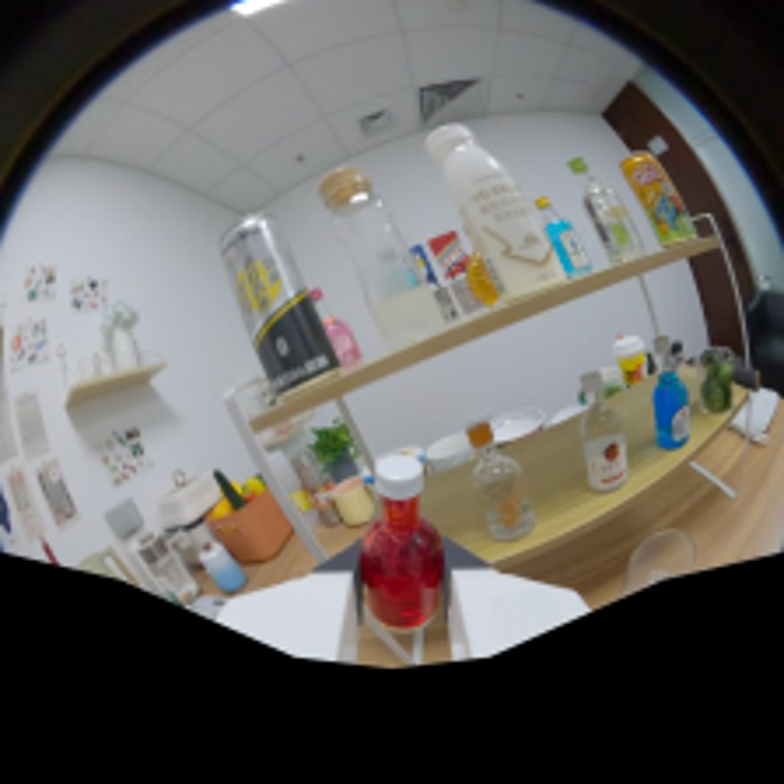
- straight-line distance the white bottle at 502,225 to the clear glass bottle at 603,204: 4 inches
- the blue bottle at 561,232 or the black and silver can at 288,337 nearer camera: the black and silver can
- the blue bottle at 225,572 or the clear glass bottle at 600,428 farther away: the blue bottle
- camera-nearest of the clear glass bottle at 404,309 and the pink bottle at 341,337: the clear glass bottle
